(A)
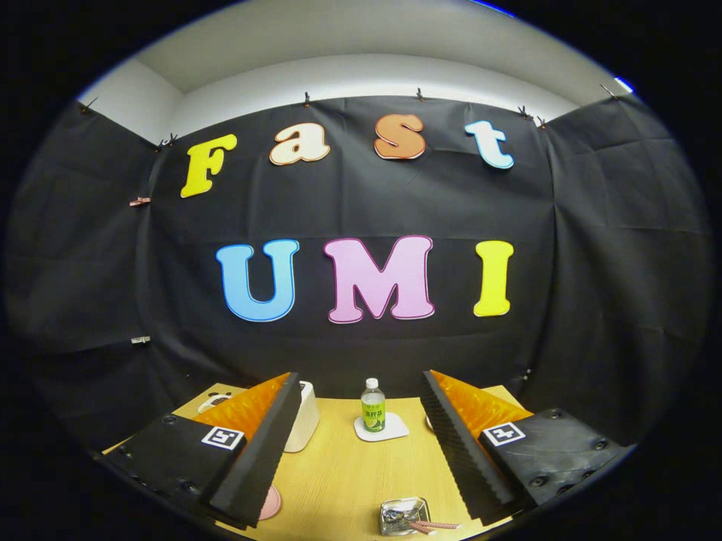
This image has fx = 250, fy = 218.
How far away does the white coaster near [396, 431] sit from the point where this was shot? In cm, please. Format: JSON {"estimate_cm": 54.3}
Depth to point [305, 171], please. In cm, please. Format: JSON {"estimate_cm": 82.2}
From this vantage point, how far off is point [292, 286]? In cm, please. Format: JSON {"estimate_cm": 83.6}
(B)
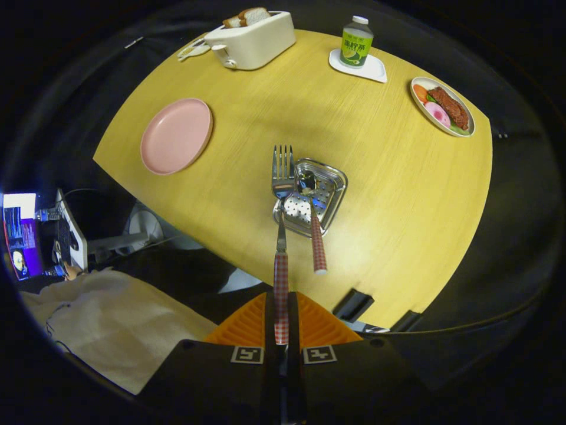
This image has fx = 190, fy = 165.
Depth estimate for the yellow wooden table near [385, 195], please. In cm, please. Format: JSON {"estimate_cm": 31.6}
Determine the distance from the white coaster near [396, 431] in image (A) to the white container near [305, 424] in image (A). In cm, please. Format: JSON {"estimate_cm": 25.4}
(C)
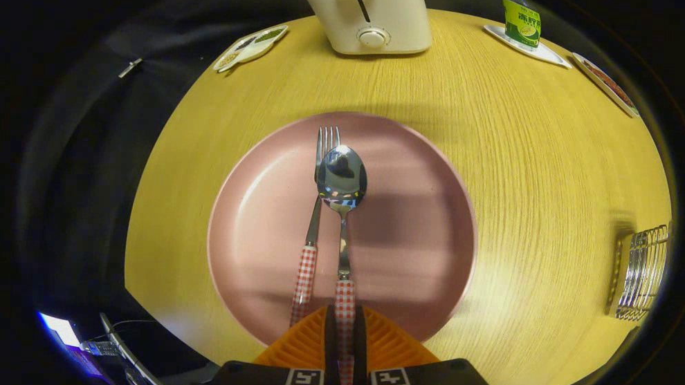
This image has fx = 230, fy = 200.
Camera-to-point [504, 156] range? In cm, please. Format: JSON {"estimate_cm": 15.6}
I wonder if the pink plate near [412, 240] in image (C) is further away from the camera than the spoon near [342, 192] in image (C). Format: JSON {"estimate": false}
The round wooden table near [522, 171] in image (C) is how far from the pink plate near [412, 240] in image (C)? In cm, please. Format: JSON {"estimate_cm": 12.1}
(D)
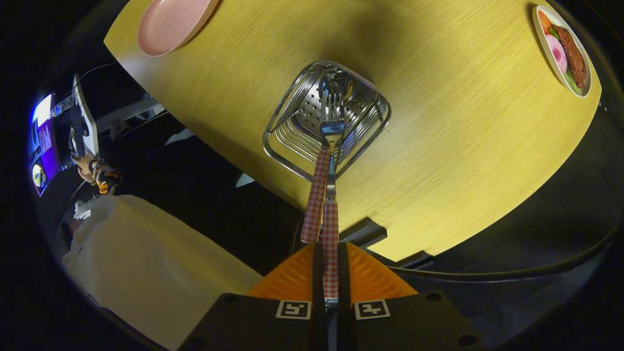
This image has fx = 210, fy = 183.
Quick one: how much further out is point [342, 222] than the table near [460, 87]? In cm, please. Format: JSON {"estimate_cm": 16.4}
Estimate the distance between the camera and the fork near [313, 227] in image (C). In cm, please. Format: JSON {"estimate_cm": 16.8}
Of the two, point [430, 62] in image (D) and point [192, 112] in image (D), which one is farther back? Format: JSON {"estimate": "point [192, 112] in image (D)"}
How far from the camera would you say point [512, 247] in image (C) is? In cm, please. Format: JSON {"estimate_cm": 13.1}
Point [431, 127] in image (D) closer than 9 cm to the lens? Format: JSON {"estimate": false}
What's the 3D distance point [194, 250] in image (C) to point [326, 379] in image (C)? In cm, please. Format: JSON {"estimate_cm": 22.6}
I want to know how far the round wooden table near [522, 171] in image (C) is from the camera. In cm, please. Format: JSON {"estimate_cm": 14.6}
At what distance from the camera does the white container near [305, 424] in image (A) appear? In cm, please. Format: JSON {"estimate_cm": 51.3}
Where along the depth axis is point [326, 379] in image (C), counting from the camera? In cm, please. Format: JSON {"estimate_cm": 5.3}
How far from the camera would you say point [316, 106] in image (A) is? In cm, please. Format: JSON {"estimate_cm": 80.9}
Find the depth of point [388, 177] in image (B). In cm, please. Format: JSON {"estimate_cm": 31.5}
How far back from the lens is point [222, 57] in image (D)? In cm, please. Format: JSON {"estimate_cm": 22.0}
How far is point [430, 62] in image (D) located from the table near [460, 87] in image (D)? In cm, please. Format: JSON {"estimate_cm": 5.1}
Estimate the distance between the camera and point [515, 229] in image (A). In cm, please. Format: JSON {"estimate_cm": 79.6}
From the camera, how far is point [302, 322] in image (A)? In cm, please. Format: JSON {"estimate_cm": 83.9}
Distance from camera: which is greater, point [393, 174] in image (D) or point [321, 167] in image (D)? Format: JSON {"estimate": "point [393, 174] in image (D)"}
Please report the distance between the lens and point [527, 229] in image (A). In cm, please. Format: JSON {"estimate_cm": 79.3}
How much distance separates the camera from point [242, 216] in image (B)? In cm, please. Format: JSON {"estimate_cm": 35.4}
